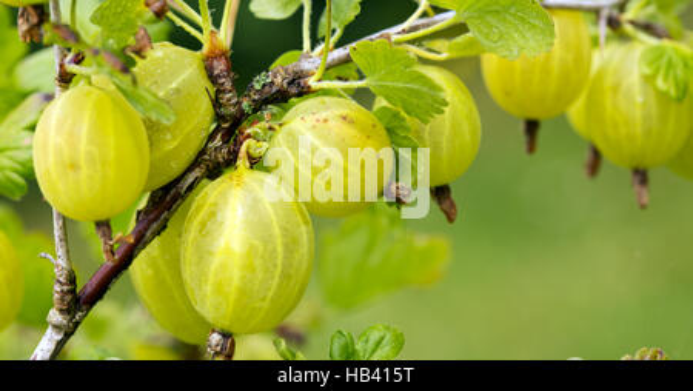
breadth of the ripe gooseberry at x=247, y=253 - 20 millimeters
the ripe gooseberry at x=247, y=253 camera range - 140 millimeters
